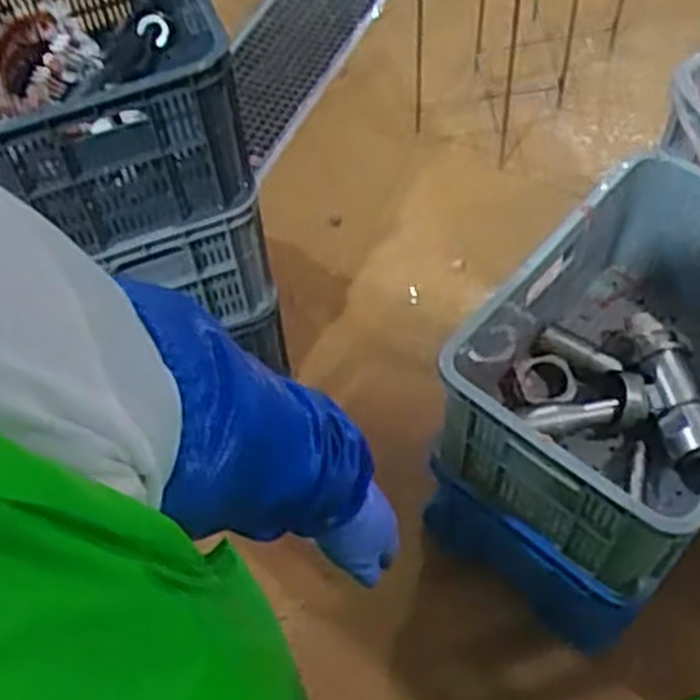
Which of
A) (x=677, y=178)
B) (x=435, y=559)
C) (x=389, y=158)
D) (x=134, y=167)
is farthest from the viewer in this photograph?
(x=389, y=158)

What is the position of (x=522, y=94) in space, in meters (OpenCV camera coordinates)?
(0.382, -0.566, 2.041)

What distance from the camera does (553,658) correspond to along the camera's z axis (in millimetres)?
1421

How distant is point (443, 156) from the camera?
1.94 m

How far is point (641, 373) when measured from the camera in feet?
4.35

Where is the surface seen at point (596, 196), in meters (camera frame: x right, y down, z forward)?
(0.343, -0.214, 1.296)

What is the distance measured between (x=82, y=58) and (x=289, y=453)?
1035mm

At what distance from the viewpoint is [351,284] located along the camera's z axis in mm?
1813

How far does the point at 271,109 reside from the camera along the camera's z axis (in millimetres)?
2039

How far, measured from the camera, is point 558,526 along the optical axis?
123.4cm

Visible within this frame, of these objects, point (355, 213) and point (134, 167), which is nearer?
point (134, 167)

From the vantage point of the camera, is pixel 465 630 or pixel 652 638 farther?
pixel 652 638

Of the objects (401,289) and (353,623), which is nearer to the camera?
(353,623)

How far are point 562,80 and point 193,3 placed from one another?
1.02 m

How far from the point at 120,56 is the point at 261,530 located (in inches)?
41.38

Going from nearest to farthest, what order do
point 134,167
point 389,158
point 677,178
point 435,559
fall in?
point 134,167 < point 677,178 < point 435,559 < point 389,158

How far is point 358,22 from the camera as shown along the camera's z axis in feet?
7.18

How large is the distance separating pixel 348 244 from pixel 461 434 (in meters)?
0.72

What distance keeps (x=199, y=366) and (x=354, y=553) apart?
322mm

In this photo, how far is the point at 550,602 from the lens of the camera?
1398 millimetres

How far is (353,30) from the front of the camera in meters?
2.17

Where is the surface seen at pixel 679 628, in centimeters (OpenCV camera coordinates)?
(55.6, 46.9, 159.8)

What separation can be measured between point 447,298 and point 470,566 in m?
0.54
